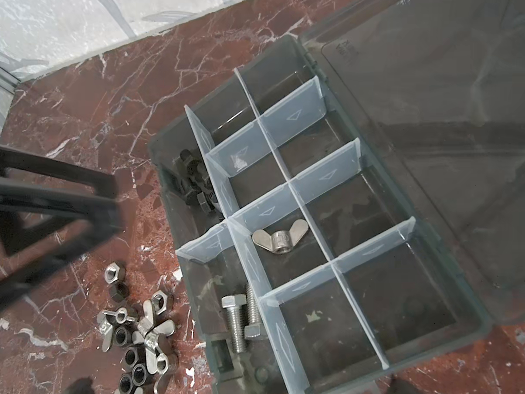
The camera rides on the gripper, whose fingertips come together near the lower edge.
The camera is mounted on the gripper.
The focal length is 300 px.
[request] In the end effector frame, what up/down move lines me up with the dark-grey organizer box at (452, 123)? Round it. Answer in a sentence.
[reply] Go 4 centimetres up.
[request] How far do the fingertips need to slide left or right to match up with the dark-grey organizer box at (452, 123)? Round it. Tell me briefly.
[reply] Estimate: 19 centimetres to the right.
[request] To get my fingers lined up with the black nut at (118, 292), which way and how far do I move sideways? Round it. Tell me briefly.
[reply] Estimate: 14 centimetres to the left.
[request] Report the distance the lid at (496, 76) lies ahead of the fingertips along the gripper's heading. Round it. Tell me briefly.
[reply] Close to 22 centimetres.
[request] how far should the hand go to the side and up or down to be in front of the lid at (496, 76)
Round it. Answer in a sentence.
[reply] Jog 23 centimetres to the right and 8 centimetres up.
[request] Along the approach vector, what's the offset from the TCP to the screw at (231, 301)? Round it. Tell me briefly.
[reply] Approx. 16 centimetres.
[request] How far must the end effector move forward until its tips are level with the black nut at (118, 292)? Round it. Tell me briefly.
[reply] Approx. 22 centimetres.
